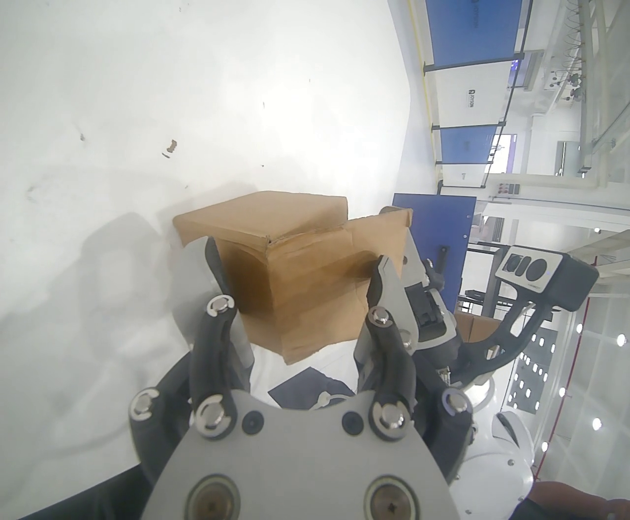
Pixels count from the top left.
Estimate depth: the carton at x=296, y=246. Somewhere near 9.8cm.
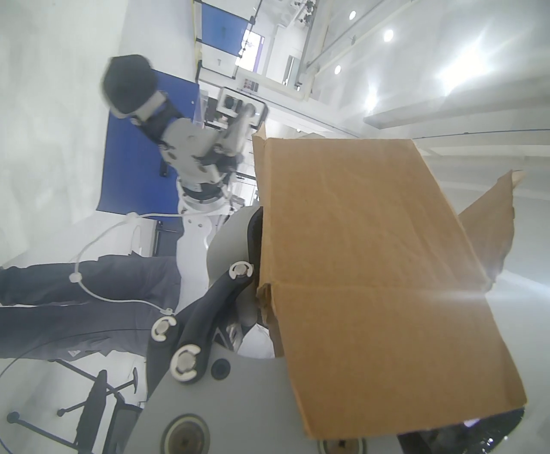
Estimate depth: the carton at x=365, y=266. Somewhere near 7.0cm.
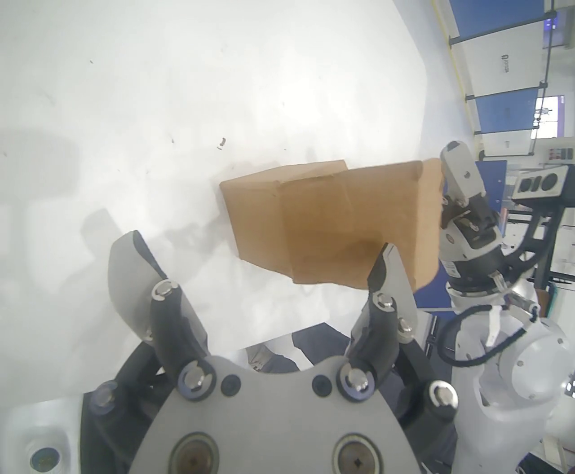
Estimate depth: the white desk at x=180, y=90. Somewhere near 16.6cm.
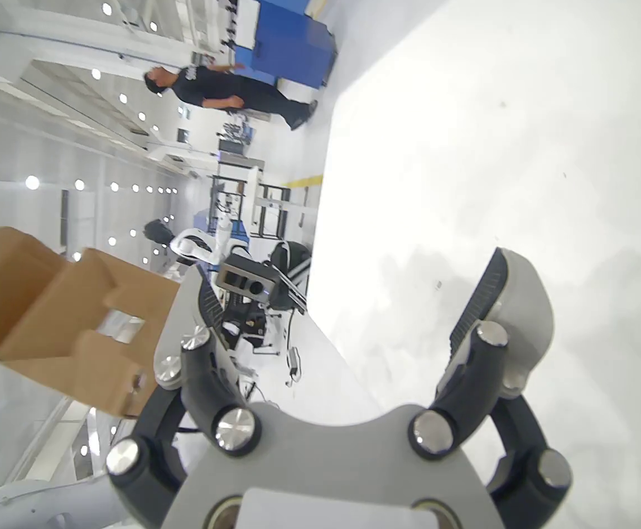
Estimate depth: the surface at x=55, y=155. Somewhere near 458.2cm.
